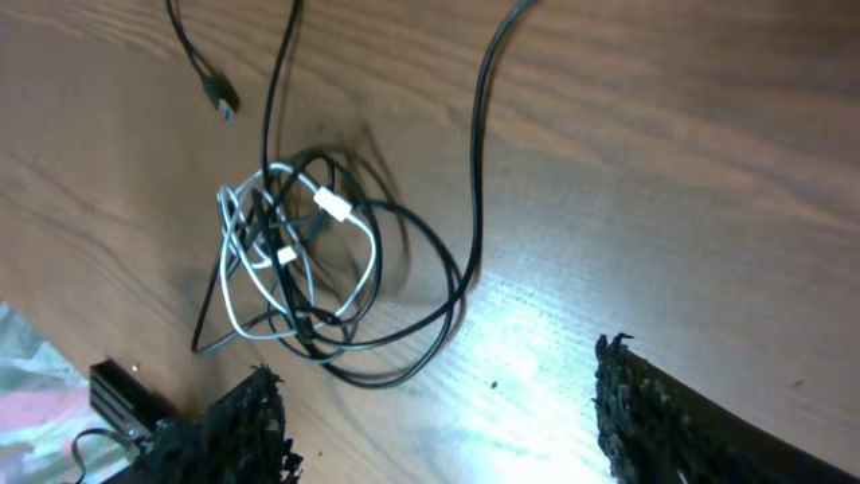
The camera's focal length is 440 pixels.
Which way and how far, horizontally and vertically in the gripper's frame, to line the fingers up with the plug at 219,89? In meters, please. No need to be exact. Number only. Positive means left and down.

+0.18, -0.03

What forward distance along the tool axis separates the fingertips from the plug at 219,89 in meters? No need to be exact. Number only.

0.32

